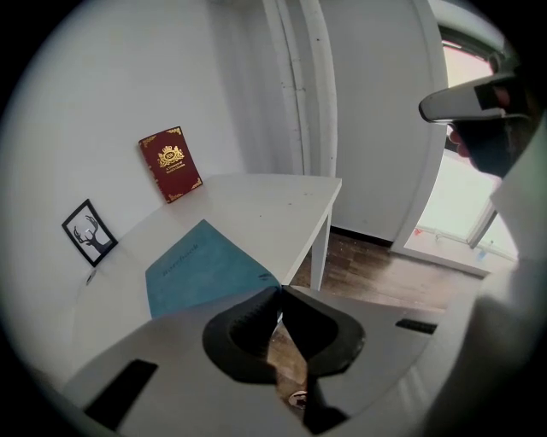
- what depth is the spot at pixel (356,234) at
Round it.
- Maybe 92cm.
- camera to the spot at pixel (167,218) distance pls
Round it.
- About 34cm from the camera.
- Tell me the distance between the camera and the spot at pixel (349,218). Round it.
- Close to 89cm.
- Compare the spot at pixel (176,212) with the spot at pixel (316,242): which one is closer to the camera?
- The spot at pixel (176,212) is nearer the lens.
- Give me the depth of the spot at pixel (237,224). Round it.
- Its depth is about 24cm.
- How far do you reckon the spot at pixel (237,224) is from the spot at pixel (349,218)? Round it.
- 91cm or so.
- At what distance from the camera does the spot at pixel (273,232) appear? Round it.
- Estimated at 20cm.
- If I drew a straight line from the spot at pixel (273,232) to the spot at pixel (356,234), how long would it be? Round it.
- approx 97cm
